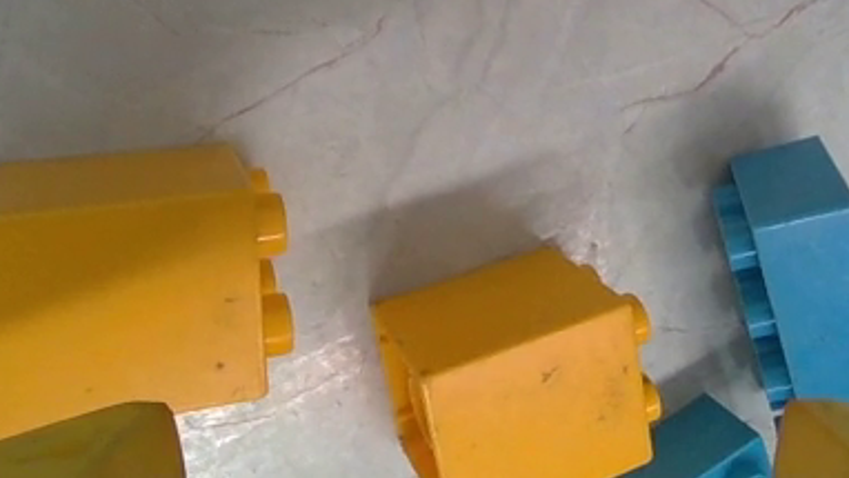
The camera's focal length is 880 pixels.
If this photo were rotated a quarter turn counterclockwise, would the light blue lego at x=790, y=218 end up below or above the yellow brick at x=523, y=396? above
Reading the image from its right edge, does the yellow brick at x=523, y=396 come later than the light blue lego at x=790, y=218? yes
